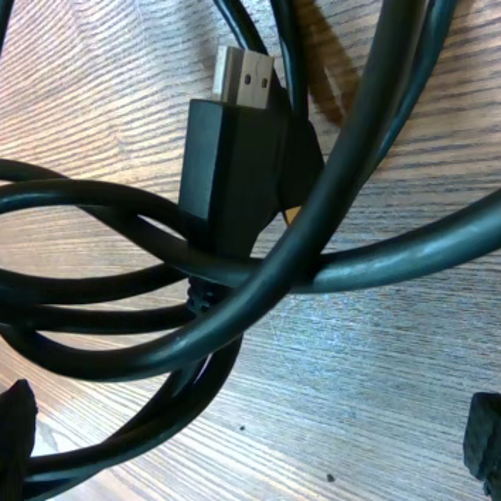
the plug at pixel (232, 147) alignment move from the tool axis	Left: 0 cm / up: 5 cm.
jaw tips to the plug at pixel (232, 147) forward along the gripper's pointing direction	2 cm.
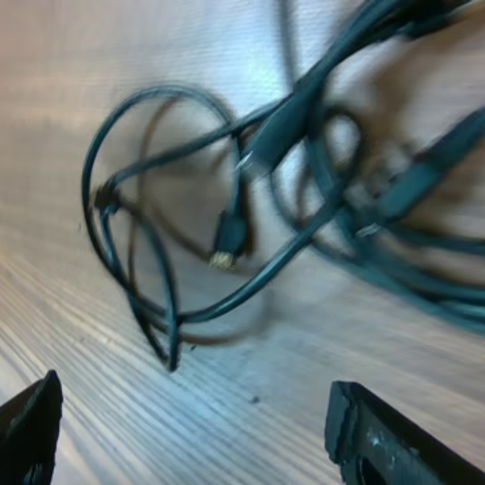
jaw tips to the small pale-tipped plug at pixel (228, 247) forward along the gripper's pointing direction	13 cm.
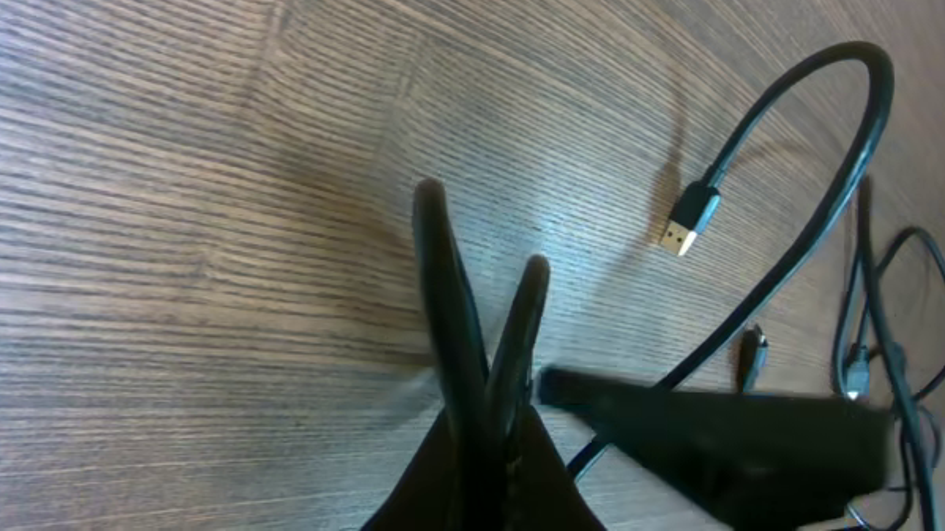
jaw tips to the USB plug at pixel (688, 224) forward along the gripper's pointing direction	14 cm.
